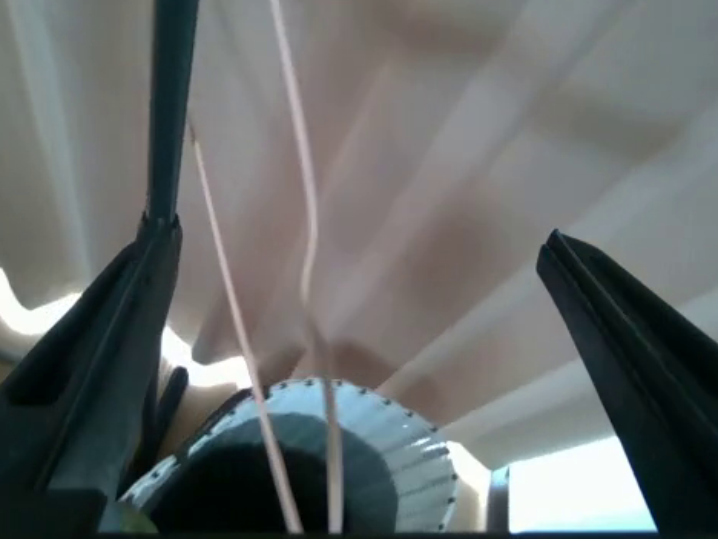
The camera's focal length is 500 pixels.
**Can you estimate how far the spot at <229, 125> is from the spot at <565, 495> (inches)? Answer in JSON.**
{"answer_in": 38.5}

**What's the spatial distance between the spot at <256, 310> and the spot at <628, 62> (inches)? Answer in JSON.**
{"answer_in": 25.7}

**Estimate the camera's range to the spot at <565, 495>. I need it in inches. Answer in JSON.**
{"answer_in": 41.1}

